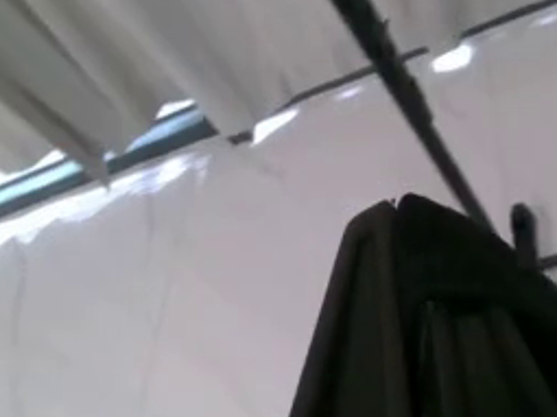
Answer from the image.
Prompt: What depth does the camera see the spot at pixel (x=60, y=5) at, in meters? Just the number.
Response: 1.638

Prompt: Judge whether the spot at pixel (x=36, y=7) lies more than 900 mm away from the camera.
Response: Yes

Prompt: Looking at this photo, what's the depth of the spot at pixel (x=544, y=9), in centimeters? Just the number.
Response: 153.7

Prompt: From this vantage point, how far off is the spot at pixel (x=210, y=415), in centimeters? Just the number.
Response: 137.1

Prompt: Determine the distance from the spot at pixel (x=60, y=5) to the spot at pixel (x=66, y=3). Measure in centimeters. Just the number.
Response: 1.7

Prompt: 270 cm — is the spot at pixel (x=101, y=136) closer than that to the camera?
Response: Yes

